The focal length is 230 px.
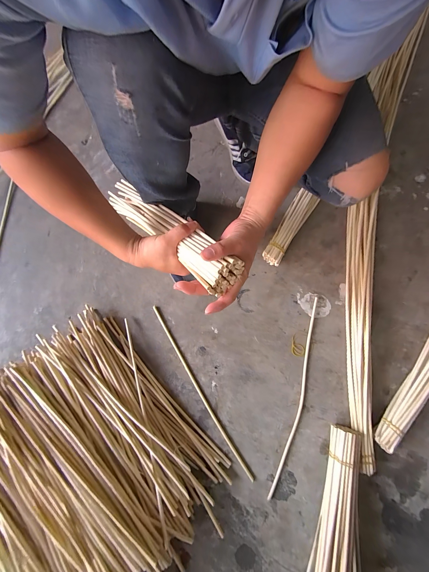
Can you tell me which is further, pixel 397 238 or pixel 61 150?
pixel 397 238

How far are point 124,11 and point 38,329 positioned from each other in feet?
2.168

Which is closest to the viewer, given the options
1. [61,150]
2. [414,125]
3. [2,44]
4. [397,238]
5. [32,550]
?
[2,44]

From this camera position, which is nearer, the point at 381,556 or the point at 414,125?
the point at 381,556

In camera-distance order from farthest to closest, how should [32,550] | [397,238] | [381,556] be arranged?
1. [397,238]
2. [381,556]
3. [32,550]

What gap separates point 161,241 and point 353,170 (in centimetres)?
35.9

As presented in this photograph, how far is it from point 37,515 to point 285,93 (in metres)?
0.808

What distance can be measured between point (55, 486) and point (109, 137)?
59.7 centimetres

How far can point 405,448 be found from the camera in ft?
1.651

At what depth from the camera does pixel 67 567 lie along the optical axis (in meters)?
0.389

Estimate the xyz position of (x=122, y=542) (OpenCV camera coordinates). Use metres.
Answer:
(-0.160, 0.445, 0.402)

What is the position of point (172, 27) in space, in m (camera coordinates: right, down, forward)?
(-0.036, -0.225, 0.202)

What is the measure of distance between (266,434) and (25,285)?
2.393 feet

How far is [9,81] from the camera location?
0.210 meters

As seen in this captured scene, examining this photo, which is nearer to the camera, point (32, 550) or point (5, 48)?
point (5, 48)

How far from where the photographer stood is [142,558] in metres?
0.393

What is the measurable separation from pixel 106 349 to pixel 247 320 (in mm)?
348

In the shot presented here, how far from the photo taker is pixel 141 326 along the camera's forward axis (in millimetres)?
594

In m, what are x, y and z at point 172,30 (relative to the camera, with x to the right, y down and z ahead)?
(-0.037, -0.224, 0.203)

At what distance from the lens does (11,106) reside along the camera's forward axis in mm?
228

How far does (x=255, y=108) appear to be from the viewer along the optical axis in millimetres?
455

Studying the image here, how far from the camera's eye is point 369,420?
48.8 centimetres

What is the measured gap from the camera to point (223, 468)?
1.630ft
